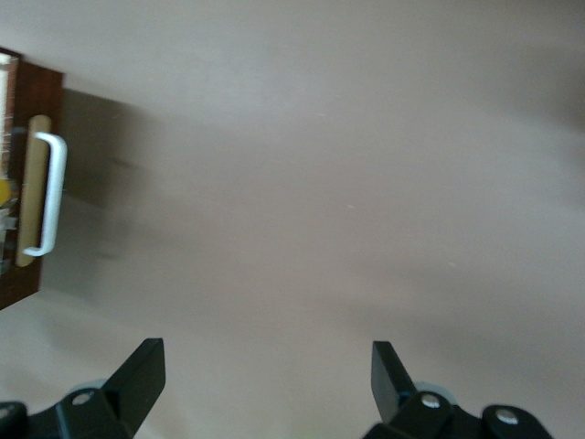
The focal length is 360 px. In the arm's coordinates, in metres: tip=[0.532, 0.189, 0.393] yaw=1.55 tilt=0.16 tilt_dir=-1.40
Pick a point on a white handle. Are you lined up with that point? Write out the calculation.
White handle: pixel (58, 145)
Going straight down, the gripper lands at: (326, 222)
Error right in the image ≈ -0.329 m
Error up in the image ≈ 0.115 m
Image right, in the arm's axes = (cos(yaw), sin(yaw)) = (cos(1.55), sin(1.55)) = (0.021, 1.000)
Image up, in the arm's axes = (-sin(yaw), cos(yaw)) = (-1.000, 0.021)
Move = error right × image right + error up × image up = -0.329 × (0.021, 1.000) + 0.115 × (-1.000, 0.021) = (-0.122, -0.327) m
New position = tip + move = (0.532, 0.189) + (-0.122, -0.327) = (0.410, -0.138) m
Distance to move = √((-0.122)² + (-0.327)²) = 0.349 m
Lined up (within 0.02 m)? 0.349 ≥ 0.02, so no
